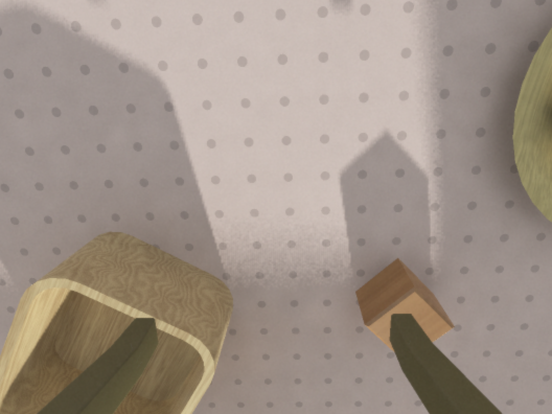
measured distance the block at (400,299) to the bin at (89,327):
20cm
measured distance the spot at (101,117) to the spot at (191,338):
13cm
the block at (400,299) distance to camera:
18cm
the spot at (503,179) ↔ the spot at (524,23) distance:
8cm
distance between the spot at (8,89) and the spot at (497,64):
26cm
